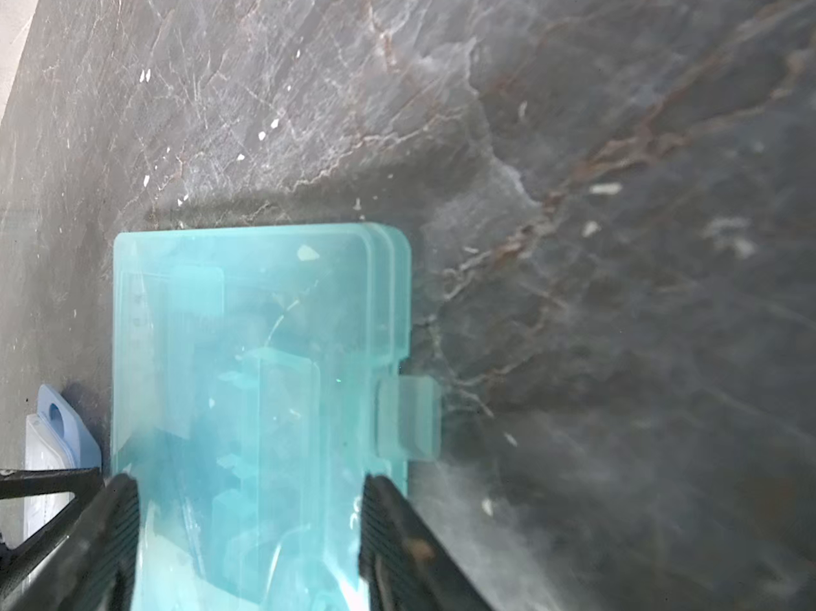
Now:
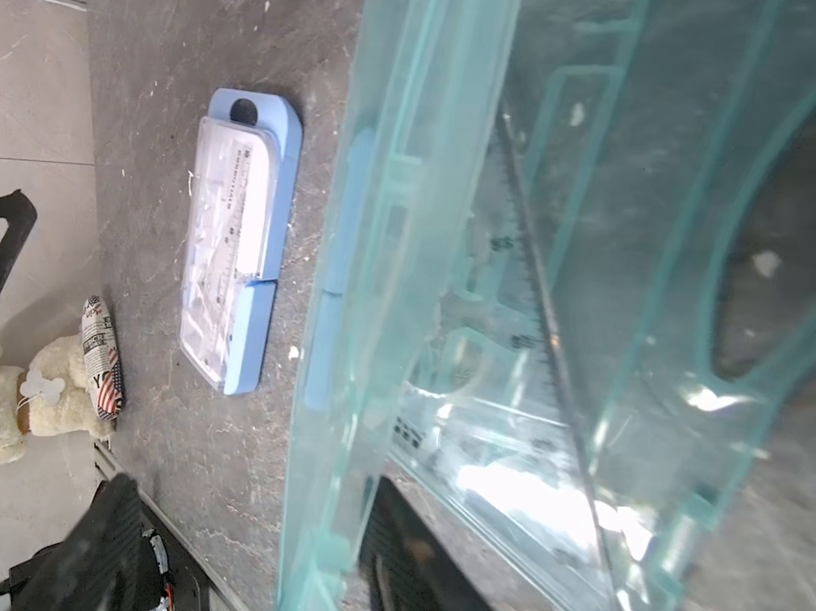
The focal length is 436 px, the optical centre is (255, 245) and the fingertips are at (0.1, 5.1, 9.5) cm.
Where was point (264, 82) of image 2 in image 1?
[77, 382]
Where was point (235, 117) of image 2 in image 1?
[52, 416]
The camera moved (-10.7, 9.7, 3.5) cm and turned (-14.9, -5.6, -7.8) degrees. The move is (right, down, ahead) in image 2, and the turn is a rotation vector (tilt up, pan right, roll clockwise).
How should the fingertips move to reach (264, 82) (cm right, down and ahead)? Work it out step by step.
Same point in image 1: (77, 382)
Lens distortion: small, but non-square pixels can throw off triangulation
Depth by eye ~ 29.8 cm
Right of the camera ~ 0.6 cm
Down from the camera ~ -10.4 cm
Offset = (right, down, depth) - fingertips = (0.6, -10.4, 29.8) - (0.1, 5.1, 9.5) = (0.5, -15.5, 20.3) cm
Would the fingertips close on that exact spot? no
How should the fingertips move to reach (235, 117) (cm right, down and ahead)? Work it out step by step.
Same point in image 1: (52, 416)
Lens distortion: small, but non-square pixels can throw off triangulation
Depth by eye ~ 31.3 cm
Right of the camera ~ -1.4 cm
Down from the camera ~ -8.6 cm
Offset = (right, down, depth) - fingertips = (-1.4, -8.6, 31.3) - (0.1, 5.1, 9.5) = (-1.5, -13.7, 21.8) cm
Would the fingertips close on that exact spot? no
